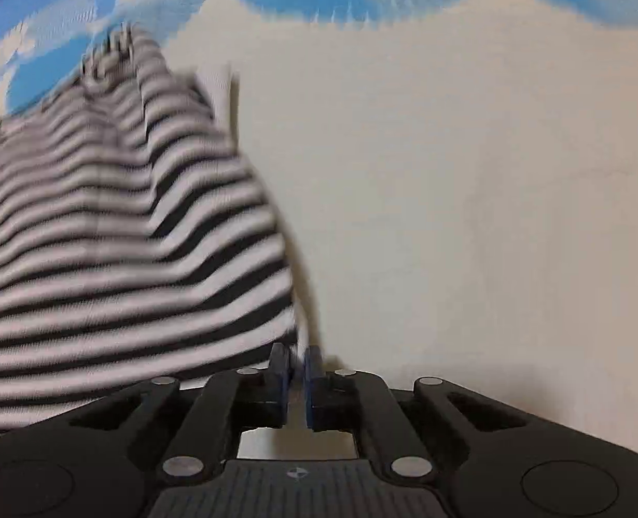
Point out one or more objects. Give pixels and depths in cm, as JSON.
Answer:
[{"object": "sheet", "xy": [484, 199], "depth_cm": 22.0}]

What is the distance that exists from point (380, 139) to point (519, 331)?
144mm

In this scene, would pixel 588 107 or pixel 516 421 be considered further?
pixel 588 107

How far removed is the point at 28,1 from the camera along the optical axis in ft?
1.402

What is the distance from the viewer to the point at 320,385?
0.329ft

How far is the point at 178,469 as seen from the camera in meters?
0.054

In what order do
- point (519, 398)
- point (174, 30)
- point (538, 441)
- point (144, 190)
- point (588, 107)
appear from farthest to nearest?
point (174, 30)
point (588, 107)
point (144, 190)
point (519, 398)
point (538, 441)

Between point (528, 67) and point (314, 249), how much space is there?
0.779 ft

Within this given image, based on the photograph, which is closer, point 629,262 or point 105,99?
point 629,262

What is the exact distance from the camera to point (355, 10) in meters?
0.293

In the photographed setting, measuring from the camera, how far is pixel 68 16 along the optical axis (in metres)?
0.366

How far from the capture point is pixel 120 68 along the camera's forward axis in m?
0.235

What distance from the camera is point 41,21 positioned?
1.245ft

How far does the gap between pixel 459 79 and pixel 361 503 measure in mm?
286

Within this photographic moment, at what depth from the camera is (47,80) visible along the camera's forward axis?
314 millimetres

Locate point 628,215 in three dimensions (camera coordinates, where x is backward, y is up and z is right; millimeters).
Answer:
(-210, 31, 220)

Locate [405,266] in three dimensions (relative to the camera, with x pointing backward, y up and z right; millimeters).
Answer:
(-210, -4, 48)

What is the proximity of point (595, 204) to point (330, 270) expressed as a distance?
0.618 ft
